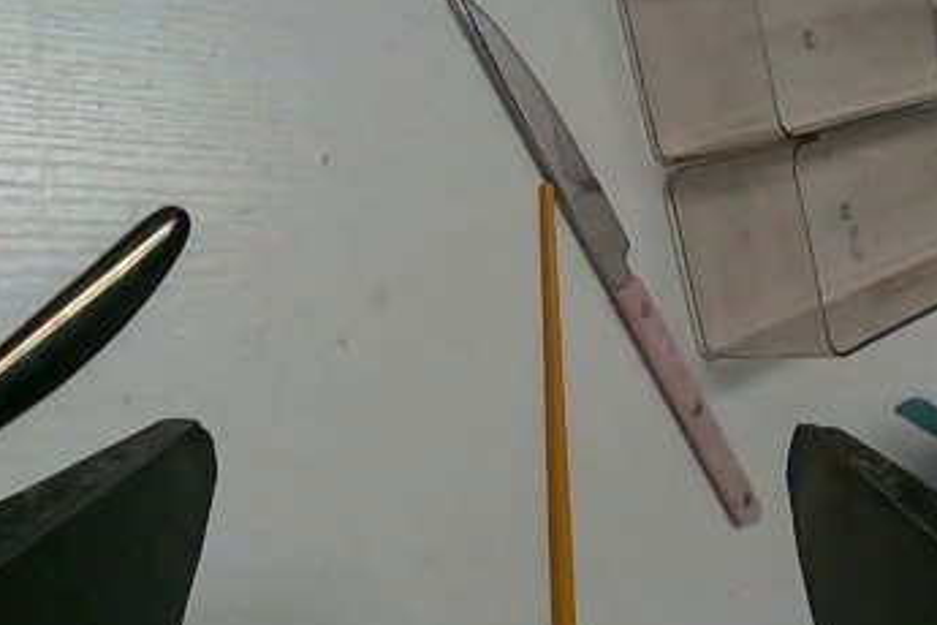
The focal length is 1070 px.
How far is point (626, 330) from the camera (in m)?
0.40
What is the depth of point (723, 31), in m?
0.37
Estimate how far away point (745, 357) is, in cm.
41.6
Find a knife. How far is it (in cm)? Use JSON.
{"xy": [549, 142], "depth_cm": 37.5}
